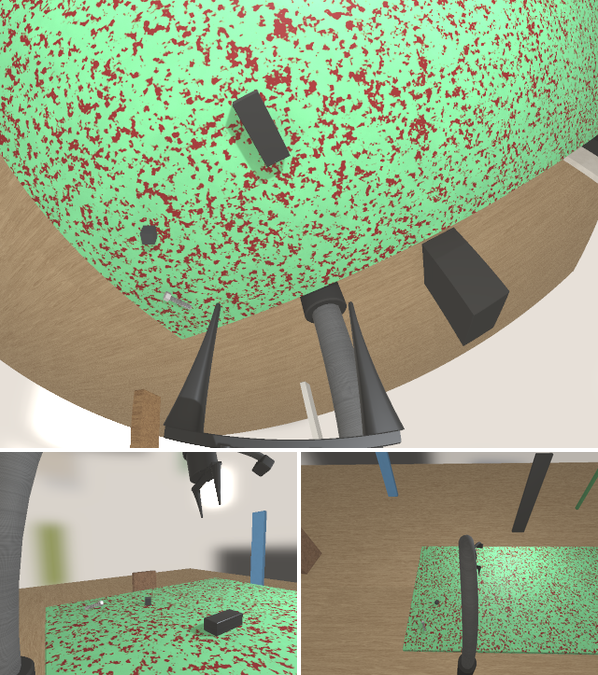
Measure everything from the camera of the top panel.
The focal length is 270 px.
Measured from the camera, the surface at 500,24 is 25.9 centimetres away.
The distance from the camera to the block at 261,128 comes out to 29.1 centimetres.
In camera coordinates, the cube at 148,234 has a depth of 34.8 centimetres.
